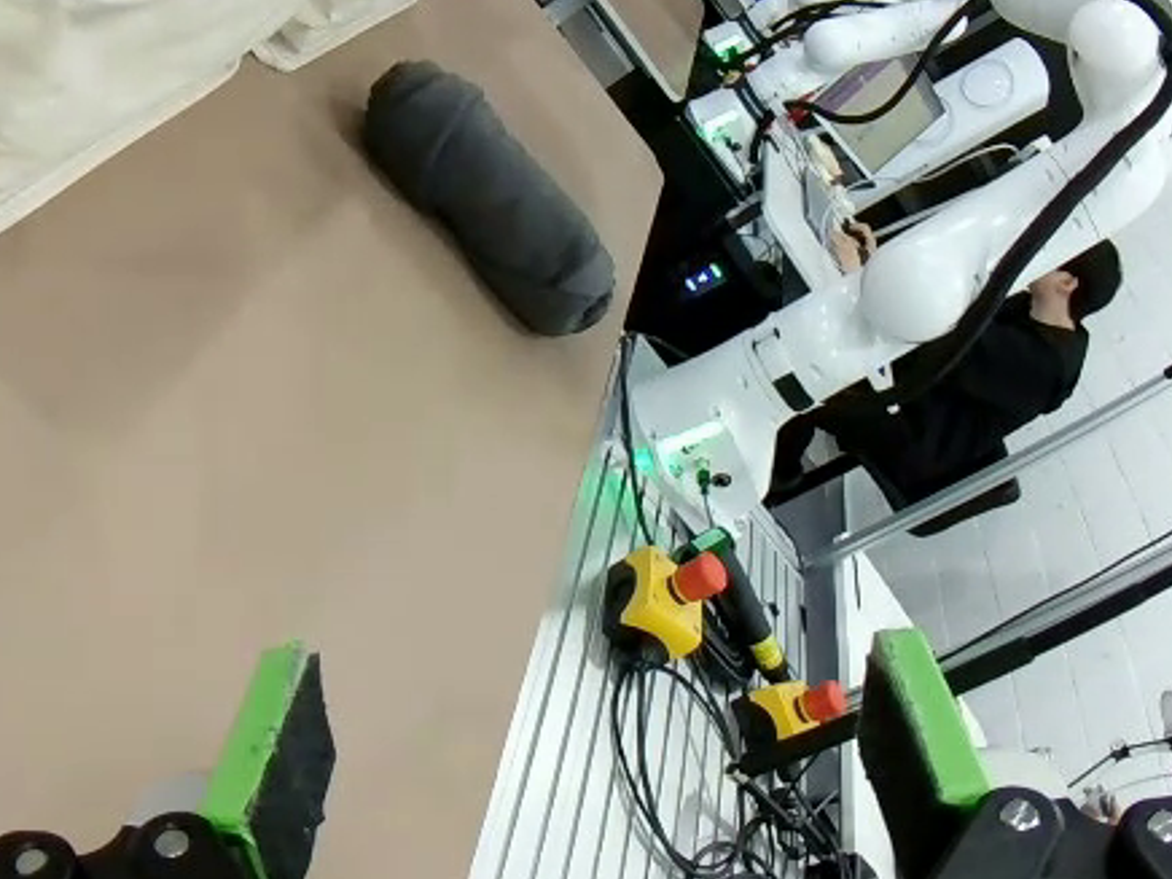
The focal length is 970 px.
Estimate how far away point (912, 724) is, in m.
0.114
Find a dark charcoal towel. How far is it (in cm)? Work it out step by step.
Position in the image: (442, 149)
Opposite edges: (383, 79), (600, 314)
Span in pixels = √((600 - 383)² + (314 - 79)²) = 320 px
Actual span ≈ 21.0 cm
Distance = focal length × actual span / span in pixels = 970 × 21.0 / 320 = 63.7 cm
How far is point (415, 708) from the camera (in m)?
0.412
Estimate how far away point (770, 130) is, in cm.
224.6
